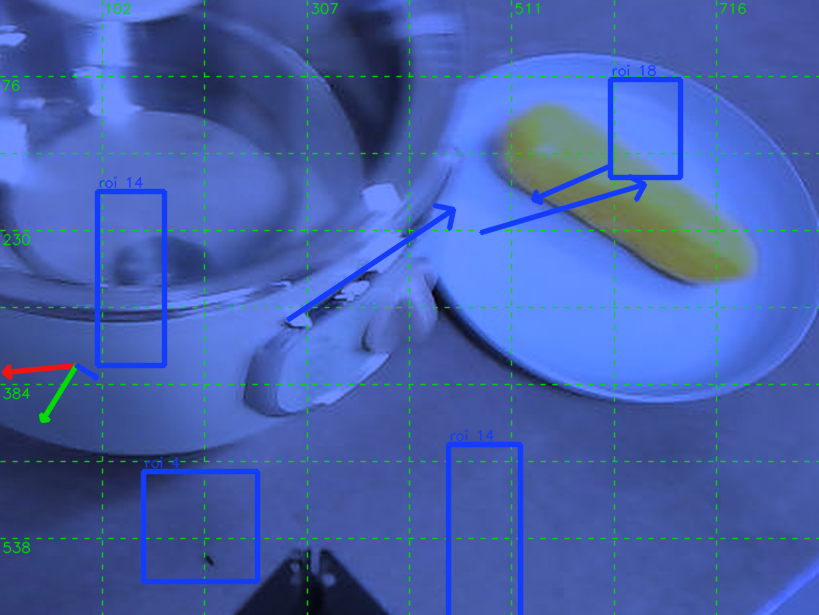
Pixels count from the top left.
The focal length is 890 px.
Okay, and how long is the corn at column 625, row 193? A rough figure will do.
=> 0.14 meters.
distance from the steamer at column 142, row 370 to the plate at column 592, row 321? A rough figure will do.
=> 0.24 meters.
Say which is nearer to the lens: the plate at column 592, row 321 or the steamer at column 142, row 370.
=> The steamer.
